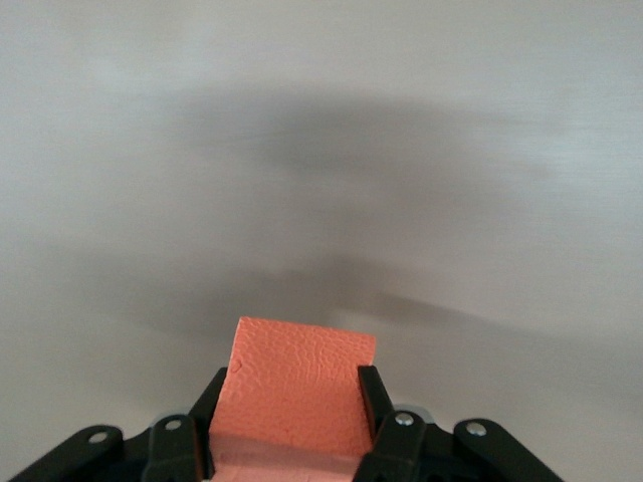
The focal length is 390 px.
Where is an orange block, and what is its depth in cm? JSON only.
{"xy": [288, 421], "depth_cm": 12.6}
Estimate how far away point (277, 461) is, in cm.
12.0
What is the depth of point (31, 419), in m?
0.35
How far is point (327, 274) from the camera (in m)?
0.24
